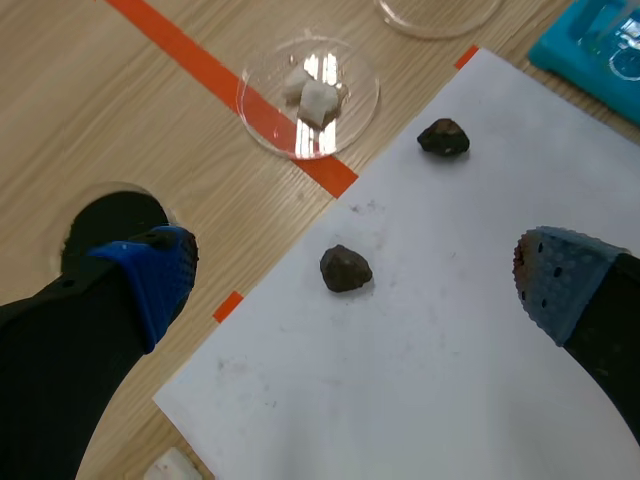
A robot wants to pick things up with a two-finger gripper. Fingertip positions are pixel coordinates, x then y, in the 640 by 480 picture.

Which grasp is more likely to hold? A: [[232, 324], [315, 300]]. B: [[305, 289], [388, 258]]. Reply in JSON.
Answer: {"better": "B", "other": "misses"}

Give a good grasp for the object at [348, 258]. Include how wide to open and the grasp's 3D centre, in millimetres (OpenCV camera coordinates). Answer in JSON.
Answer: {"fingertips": [[306, 287], [384, 253]], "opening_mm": 48, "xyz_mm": [12, 13, 224]}

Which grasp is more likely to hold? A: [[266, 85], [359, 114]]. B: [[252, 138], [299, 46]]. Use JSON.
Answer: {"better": "A", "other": "slips"}

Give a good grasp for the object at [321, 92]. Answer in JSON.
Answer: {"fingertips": [[287, 126], [333, 73]]}

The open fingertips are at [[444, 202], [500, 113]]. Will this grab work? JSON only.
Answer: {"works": false, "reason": "slips"}

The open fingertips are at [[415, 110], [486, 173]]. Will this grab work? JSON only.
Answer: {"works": true}

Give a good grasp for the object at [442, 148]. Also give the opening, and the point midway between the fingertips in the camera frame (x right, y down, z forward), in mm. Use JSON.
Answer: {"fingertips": [[418, 168], [466, 122]], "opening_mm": 41, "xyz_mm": [71, -61, 234]}

